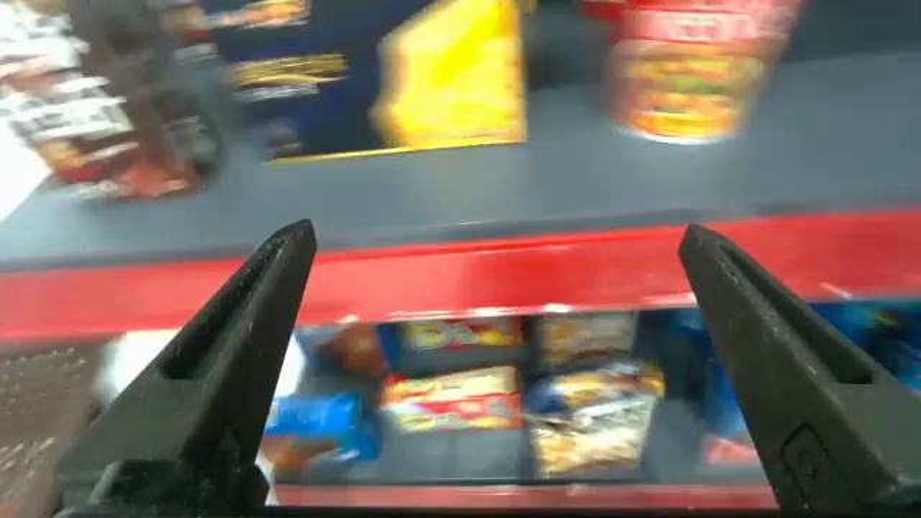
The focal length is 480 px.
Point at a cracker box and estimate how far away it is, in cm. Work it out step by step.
Location: (371, 76)
Endpoints: (235, 79), (523, 79)
Size in pixels = 523 - 235 = 288 px
True size ≈ 15.5 cm
Depth = focal length · true size / size in pixels = 480 · 15.5 / 288 = 25.8 cm
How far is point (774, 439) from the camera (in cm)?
8.6
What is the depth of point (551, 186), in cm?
24.8
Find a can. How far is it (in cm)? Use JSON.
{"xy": [698, 48], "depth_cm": 21.3}
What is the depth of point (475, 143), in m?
0.28
